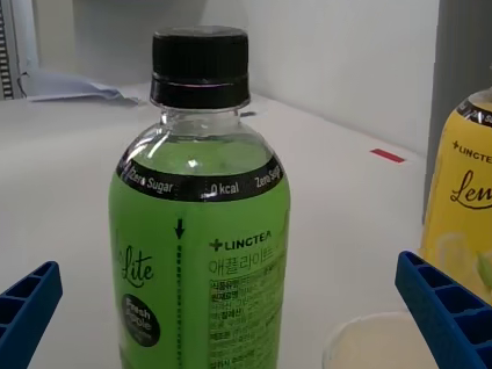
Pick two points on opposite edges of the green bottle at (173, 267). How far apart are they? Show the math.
True size ≈ 5.8 cm
Opposite edges: (113, 267), (284, 267)
Size in the image = 284 − 113 = 171 px
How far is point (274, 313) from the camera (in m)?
0.158
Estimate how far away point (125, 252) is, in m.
0.143
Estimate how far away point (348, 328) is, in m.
0.195
